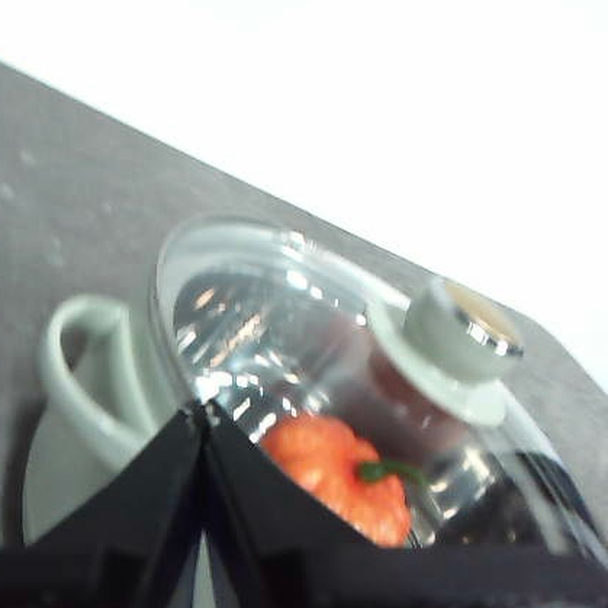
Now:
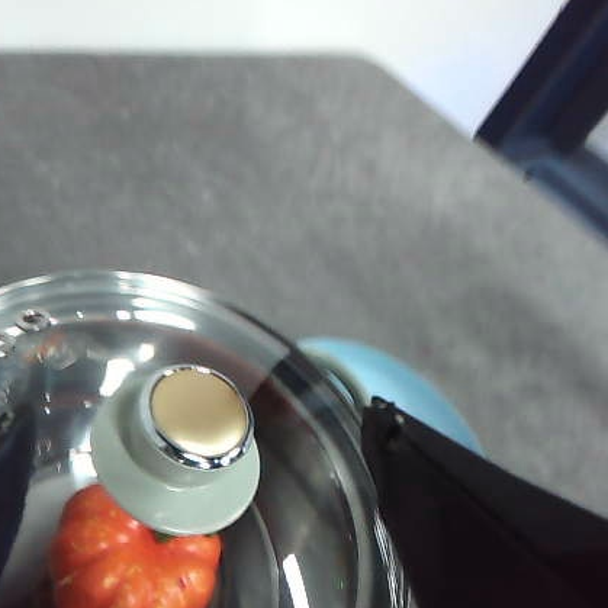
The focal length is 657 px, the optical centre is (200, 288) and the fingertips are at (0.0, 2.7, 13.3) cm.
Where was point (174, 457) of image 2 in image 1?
[462, 324]
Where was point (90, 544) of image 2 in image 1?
[301, 440]
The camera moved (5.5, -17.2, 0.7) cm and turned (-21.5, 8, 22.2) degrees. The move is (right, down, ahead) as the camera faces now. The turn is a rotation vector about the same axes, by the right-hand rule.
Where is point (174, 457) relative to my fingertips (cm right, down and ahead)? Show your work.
Match in image 1: (462, 324)
Lens distortion: small
With the camera's turn undone = (462, 324) rotated by (21.5, -8, -22.2) degrees = (323, -11)
Disparity in y = -11 − 457 = -468 px
Pixels from centre = -11 − 288 = -299 px
Depth = (focal length × move down − pixels from centre × move ahead) / disparity = (657 × (-17.2) − (-299) × 0.7) / (-468) = (-11300.4 − (-209.3)) / (-468) = -11091.1 / (-468) = 23.7 cm
Right of the camera = (x − centre x) × depth / focal length = (174 − 200) × 23.7 / 657 = -0.9 cm
Down from the camera = (y − centre y) × depth / focal length = (457 − 288) × 23.7 / 657 = 6.1 cm
From the fingertips = (right, down, depth) − fingertips = (-0.9, 6.1, 23.7) − (0.0, 2.7, 13.3) = (-0.9, 3.4, 10.4) cm
Between the fingers? no
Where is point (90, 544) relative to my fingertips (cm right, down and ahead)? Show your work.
Match in image 1: (301, 440)
Lens distortion: small
With the camera's turn undone = (301, 440) rotated by (21.5, -8, -22.2) degrees = (211, 165)
Disparity in y = 165 − 544 = -379 px
Pixels from centre = 165 − 288 = -123 px
Depth = (focal length × move down − pixels from centre × move ahead) / disparity = (657 × (-17.2) − (-123) × 0.7) / (-379) = (-11300.4 − (-86.1)) / (-379) = -11214.3 / (-379) = 29.6 cm
Right of the camera = (x − centre x) × depth / focal length = (90 − 200) × 29.6 / 657 = -5.0 cm
Down from the camera = (y − centre y) × depth / focal length = (544 − 288) × 29.6 / 657 = 11.5 cm
From the fingertips = (right, down, depth) − fingertips = (-5.0, 11.5, 29.6) − (0.0, 2.7, 13.3) = (-5.0, 8.8, 16.3) cm
Between the fingers? no
